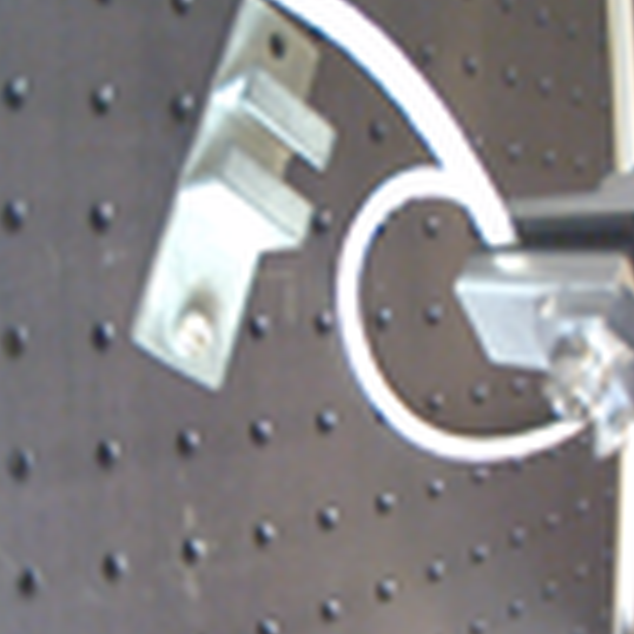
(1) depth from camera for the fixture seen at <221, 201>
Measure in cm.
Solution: 18.7
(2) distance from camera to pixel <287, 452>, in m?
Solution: 0.223
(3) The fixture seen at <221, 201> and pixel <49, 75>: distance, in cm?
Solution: 5.5
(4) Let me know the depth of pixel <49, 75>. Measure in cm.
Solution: 17.7
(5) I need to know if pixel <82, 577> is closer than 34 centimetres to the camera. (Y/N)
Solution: Y
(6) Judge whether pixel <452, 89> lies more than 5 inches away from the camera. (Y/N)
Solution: Y
